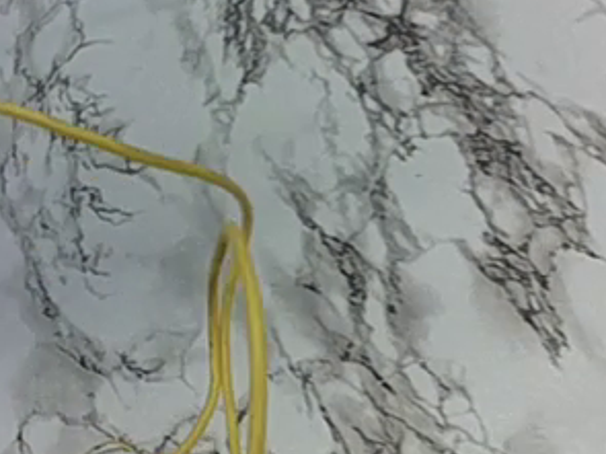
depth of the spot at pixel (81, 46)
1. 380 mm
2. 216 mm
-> 1
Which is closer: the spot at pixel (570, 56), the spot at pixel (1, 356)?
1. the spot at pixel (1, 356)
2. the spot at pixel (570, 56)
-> 1
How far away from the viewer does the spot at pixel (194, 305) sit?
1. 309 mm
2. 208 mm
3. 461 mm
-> 1
